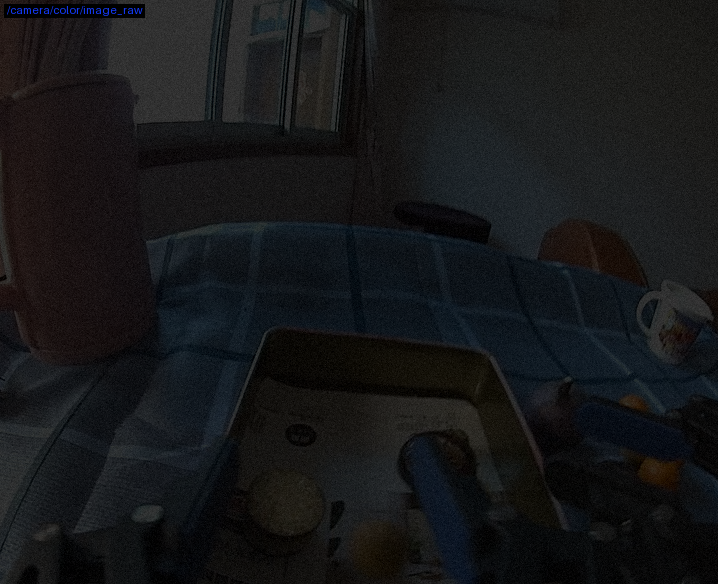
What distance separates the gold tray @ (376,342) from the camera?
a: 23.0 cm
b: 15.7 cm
a
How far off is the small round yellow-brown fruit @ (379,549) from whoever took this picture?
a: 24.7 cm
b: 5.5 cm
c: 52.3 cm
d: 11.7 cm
d
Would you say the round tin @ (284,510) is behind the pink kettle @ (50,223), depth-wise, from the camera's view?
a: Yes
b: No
b
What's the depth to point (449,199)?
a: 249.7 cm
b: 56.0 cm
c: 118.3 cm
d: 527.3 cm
a
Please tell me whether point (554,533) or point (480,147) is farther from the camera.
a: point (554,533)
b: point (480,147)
b
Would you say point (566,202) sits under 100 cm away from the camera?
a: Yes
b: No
b
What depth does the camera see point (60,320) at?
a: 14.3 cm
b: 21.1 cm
b
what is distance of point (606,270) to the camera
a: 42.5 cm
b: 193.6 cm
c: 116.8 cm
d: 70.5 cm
c
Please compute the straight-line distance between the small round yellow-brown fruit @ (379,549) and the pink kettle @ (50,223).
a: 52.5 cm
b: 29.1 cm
b
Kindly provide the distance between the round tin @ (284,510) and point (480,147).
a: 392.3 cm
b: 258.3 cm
b
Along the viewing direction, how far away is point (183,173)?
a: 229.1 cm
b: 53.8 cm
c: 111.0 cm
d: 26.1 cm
c
